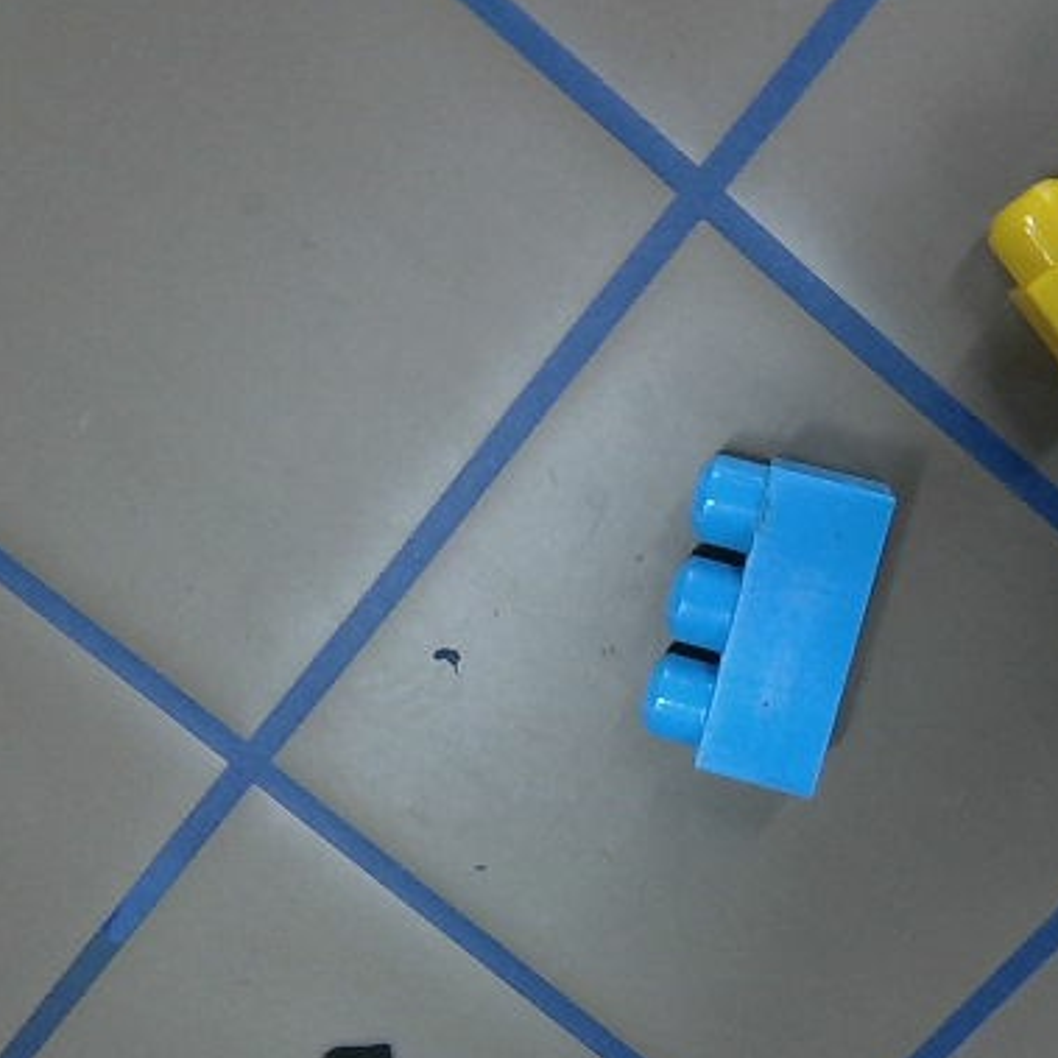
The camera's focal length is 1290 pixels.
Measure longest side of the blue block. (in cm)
~9.6 centimeters

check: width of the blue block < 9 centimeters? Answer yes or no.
Yes

